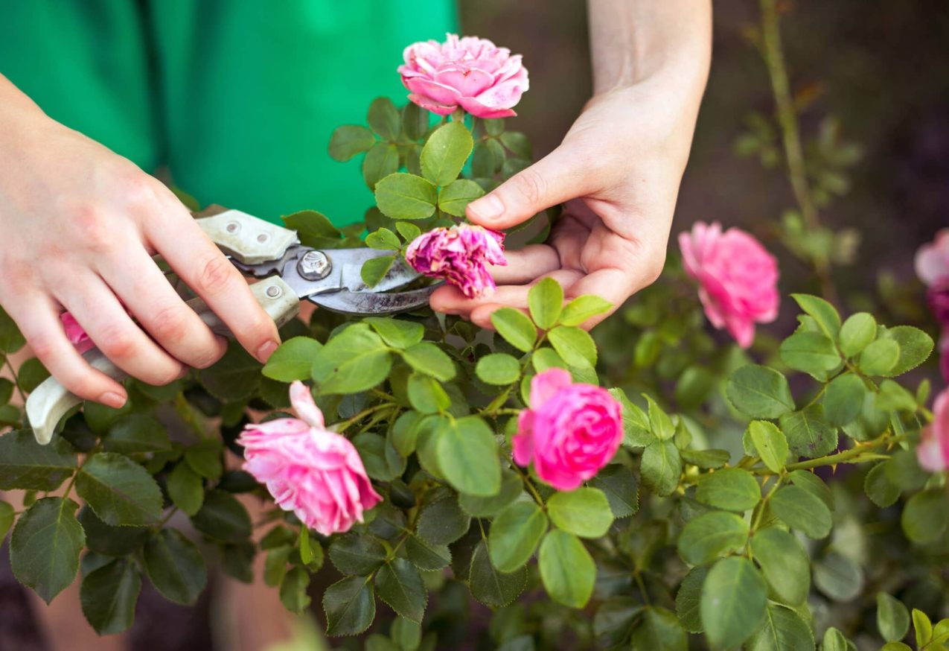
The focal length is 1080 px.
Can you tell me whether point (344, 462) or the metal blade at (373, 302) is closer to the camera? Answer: point (344, 462)
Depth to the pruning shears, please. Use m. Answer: 0.504
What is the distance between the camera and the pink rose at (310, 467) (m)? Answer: 0.414
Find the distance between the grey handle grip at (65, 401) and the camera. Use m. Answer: 0.473
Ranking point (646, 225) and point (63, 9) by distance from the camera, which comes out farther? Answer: point (63, 9)
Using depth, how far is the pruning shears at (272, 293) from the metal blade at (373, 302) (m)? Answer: 0.047
